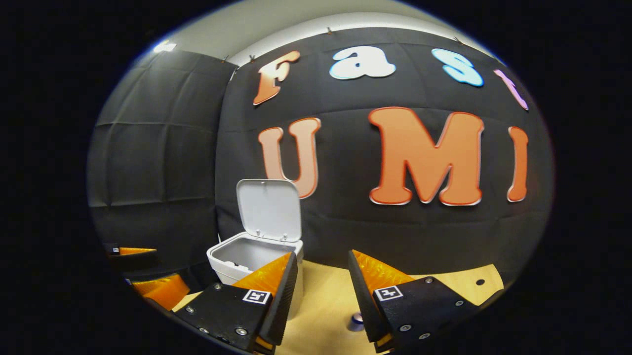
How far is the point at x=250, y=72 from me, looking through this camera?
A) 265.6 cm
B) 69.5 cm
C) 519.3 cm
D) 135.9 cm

B

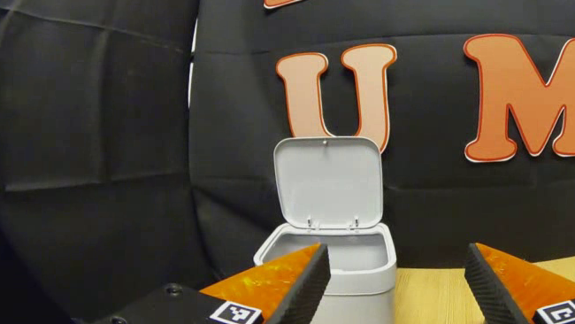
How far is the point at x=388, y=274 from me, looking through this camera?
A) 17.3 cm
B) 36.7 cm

B

